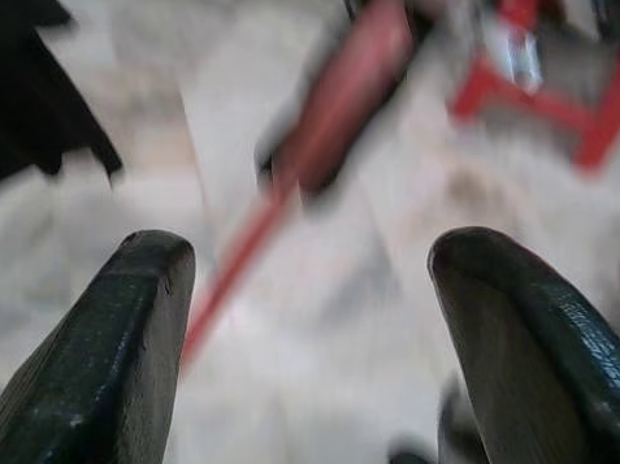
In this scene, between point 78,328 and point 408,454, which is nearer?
point 78,328

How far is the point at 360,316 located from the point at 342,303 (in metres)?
0.038

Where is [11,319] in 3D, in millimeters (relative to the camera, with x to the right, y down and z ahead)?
(-526, 154, 890)

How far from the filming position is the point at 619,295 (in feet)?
3.049

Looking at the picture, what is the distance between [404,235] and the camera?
985 mm

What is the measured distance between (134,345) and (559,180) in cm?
111.9

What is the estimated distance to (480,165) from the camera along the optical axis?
106.5 cm

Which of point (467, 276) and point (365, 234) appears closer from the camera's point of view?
point (467, 276)

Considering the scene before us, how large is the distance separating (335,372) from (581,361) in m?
0.832

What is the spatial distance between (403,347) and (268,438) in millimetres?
265

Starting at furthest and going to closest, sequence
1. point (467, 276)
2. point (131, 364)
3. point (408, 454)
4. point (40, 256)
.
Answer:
point (40, 256) > point (408, 454) > point (467, 276) > point (131, 364)

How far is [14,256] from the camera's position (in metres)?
0.945

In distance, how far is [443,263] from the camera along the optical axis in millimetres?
100

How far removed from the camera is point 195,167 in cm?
104.4

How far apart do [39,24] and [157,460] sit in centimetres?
57.2

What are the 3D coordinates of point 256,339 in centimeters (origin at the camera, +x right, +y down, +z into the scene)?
(-9.2, 18.5, 88.9)

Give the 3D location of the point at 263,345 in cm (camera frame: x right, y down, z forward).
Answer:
(-8.0, 19.3, 88.5)

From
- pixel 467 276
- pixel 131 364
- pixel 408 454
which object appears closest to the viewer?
pixel 131 364

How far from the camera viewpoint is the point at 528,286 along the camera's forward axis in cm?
7.6

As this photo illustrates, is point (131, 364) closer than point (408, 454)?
Yes

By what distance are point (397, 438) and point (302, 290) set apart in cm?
28.4

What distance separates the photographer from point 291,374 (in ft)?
2.834

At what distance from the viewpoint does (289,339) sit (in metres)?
0.889
